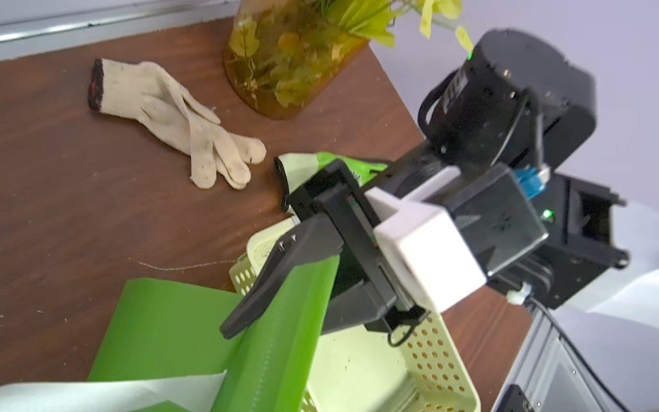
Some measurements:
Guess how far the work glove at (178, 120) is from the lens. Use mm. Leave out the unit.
393
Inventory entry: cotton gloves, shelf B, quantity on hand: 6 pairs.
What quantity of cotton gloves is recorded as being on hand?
The recorded quantity on hand is 6 pairs.
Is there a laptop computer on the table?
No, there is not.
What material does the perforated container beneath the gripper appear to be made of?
Plastic
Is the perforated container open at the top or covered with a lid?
Open at the top
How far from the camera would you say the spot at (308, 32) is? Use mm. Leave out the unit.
409
